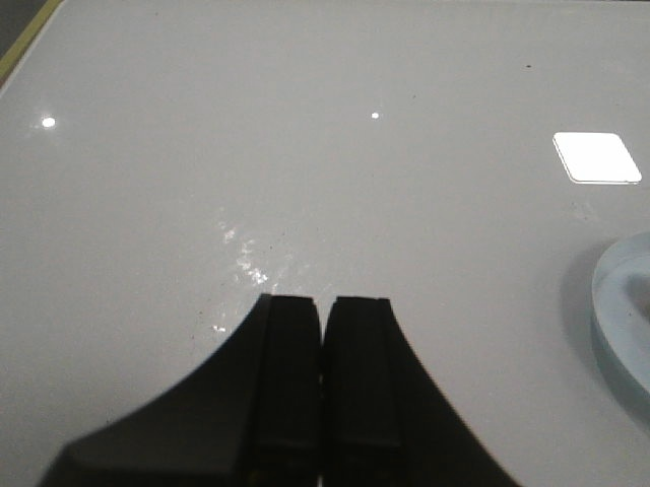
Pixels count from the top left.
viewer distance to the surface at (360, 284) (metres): 0.405
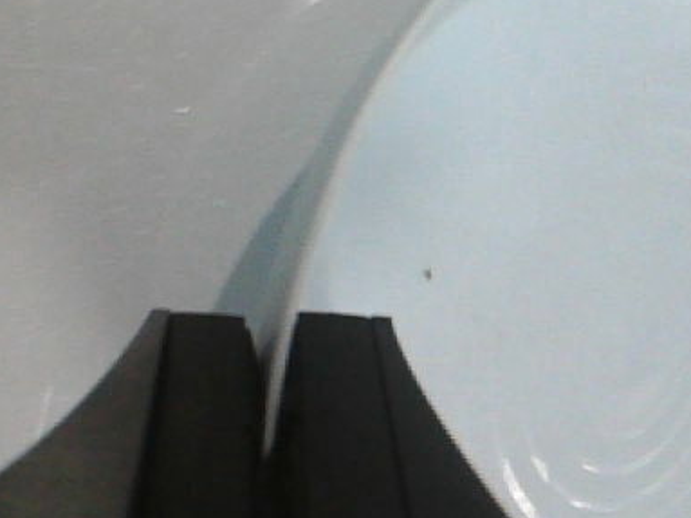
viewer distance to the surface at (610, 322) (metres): 0.175
